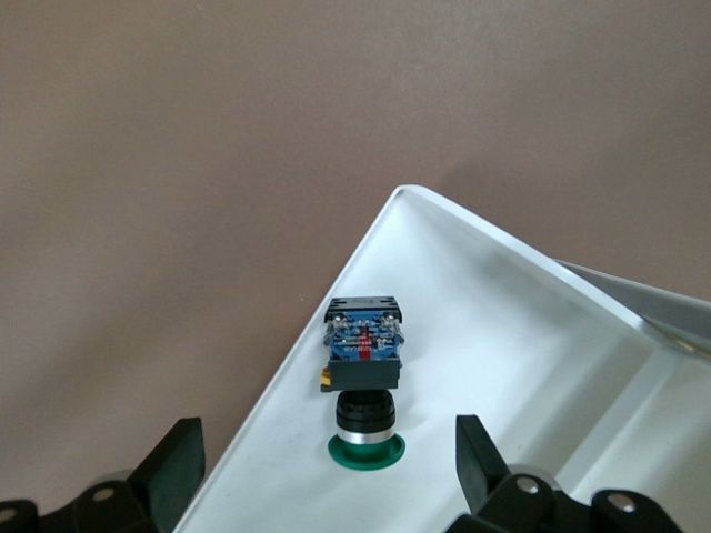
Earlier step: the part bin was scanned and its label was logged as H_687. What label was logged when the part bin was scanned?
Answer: The part bin's label was logged as H_687.
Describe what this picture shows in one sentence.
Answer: Two black gripper fingers are near a white tray on a brown surface, and the tray holds a push-button-like part with a green rim and a blue and black body.
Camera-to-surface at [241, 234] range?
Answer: About 295mm
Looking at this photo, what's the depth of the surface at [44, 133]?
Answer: About 285mm
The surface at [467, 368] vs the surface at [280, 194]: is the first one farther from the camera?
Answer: No
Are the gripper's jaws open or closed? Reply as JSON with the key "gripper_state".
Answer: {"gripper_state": "open"}
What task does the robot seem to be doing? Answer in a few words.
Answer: Picking up or placing a component
